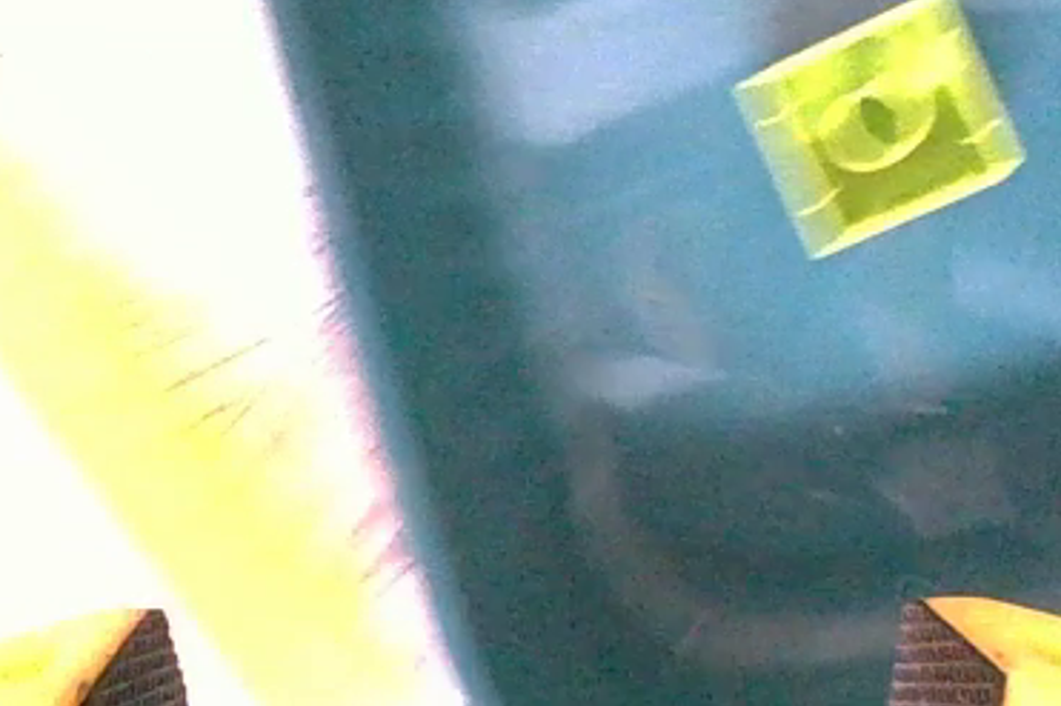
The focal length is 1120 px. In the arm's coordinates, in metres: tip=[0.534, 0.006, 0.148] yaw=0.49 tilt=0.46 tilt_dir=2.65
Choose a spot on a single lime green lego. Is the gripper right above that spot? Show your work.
Single lime green lego: at (882, 118)
Spot straight below the gripper: (705, 375)
Gap right in the image: about 0.032 m
Gap up in the image: about 0.047 m
Image right, in the arm's axes = (cos(yaw), sin(yaw)) = (cos(0.49), sin(0.49)) = (0.882, 0.471)
Image up, in the arm's axes = (-sin(yaw), cos(yaw)) = (-0.471, 0.882)
Move = gap right * image right + gap up * image up = 0.032 * (0.882, 0.471) + 0.047 * (-0.471, 0.882) = (0.006, 0.057) m
Goal = tip + move = (0.534, 0.006) + (0.006, 0.057) = (0.540, 0.063) m
Distance to move = sqrt(0.006^2 + 0.057^2) = 0.057 m
Lined up (within 0.02 m)? 0.057 >= 0.02, so no
